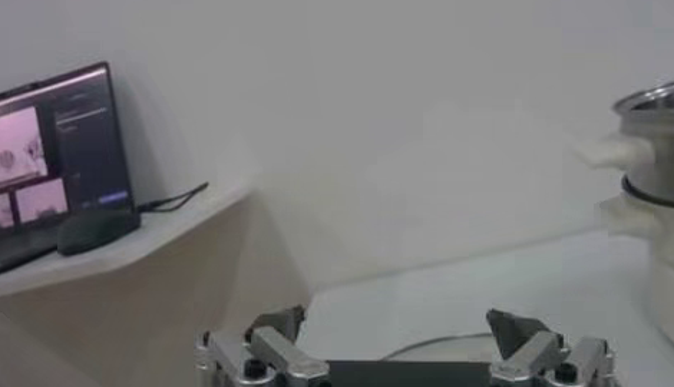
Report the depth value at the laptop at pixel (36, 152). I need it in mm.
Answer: about 854 mm
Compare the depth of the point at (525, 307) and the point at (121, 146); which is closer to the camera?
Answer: the point at (525, 307)
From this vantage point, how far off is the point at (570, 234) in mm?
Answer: about 721 mm
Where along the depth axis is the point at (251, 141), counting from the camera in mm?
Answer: about 810 mm
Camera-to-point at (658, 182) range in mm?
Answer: about 349 mm
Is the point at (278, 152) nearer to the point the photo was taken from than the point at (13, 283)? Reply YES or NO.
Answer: NO
